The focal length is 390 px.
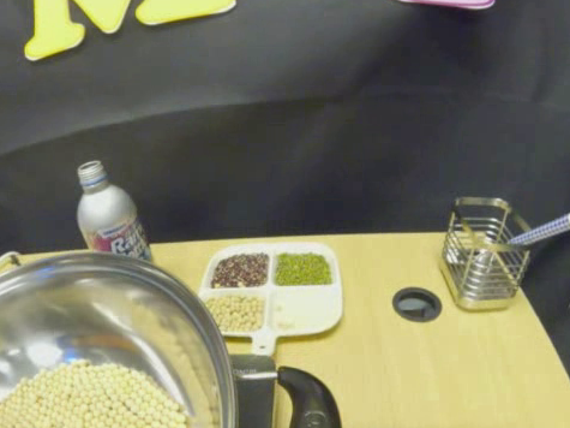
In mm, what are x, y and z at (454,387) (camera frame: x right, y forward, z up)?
(150, 278, -160)

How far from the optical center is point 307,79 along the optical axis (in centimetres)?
53.8

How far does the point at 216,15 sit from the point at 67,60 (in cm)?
25.2

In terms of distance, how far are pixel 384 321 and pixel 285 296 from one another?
0.109 metres

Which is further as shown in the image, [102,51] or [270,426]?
[102,51]

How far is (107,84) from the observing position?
0.544 metres

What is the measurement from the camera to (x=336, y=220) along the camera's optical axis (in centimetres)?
64.2

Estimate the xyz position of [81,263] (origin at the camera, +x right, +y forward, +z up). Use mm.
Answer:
(-128, 218, -30)

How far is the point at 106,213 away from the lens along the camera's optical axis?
35.4 cm

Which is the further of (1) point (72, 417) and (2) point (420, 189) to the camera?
(2) point (420, 189)

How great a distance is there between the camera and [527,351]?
0.304m

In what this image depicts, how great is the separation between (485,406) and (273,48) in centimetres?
55.4

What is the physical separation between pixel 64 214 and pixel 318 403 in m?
0.672

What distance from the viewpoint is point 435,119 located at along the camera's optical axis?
550mm

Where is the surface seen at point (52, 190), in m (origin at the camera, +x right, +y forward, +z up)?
(-0.418, 0.617, 0.071)

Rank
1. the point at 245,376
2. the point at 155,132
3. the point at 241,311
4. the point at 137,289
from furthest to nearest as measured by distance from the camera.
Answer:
the point at 155,132, the point at 241,311, the point at 245,376, the point at 137,289

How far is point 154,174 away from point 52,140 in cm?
20.4

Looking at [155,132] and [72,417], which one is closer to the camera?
[72,417]

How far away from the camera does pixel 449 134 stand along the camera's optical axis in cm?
55.7

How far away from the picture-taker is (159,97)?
1.823 feet

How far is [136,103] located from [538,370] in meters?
0.652

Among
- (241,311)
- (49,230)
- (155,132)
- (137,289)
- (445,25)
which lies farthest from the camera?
(49,230)

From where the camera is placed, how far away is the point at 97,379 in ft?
0.653
